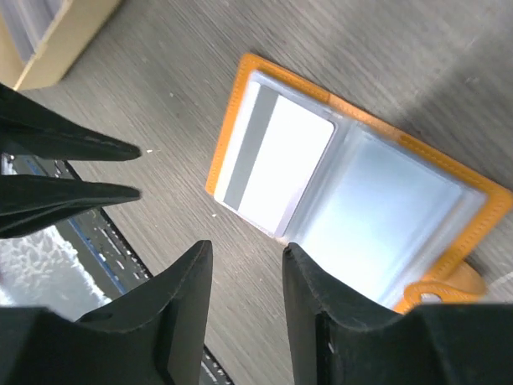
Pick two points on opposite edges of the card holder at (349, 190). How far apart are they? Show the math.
Physical span ≈ 15.9 cm
Edges: (223, 126), (463, 257)
Span in pixels = √((463 − 223)² + (257 − 126)²) = 273 px
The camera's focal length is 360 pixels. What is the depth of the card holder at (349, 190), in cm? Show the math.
Distance = focal length × physical span / span in pixels = 360 × 15.9 / 273 = 21.0 cm
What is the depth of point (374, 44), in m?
0.173
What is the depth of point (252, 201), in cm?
23.8
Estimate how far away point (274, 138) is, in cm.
21.1
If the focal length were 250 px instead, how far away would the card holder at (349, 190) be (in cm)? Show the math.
Distance = focal length × physical span / span in pixels = 250 × 15.9 / 273 = 14.6 cm
